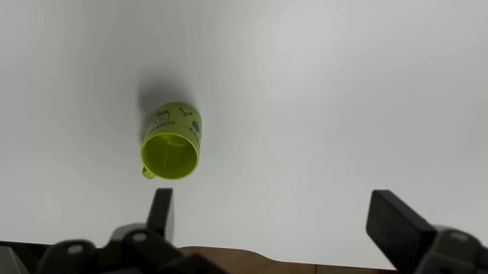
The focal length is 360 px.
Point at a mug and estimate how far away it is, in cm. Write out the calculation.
Location: (171, 146)
Opposite edges: (167, 179), (175, 102)
Span in the image = sqrt((175 - 167)**2 + (179 - 102)**2) = 77 px
Physical span ~ 11.8 cm
Depth = focal length * physical span / span in the image = 360 * 11.8 / 77 = 55.2 cm
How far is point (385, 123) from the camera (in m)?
0.573
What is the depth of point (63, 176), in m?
0.672
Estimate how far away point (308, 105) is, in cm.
55.9
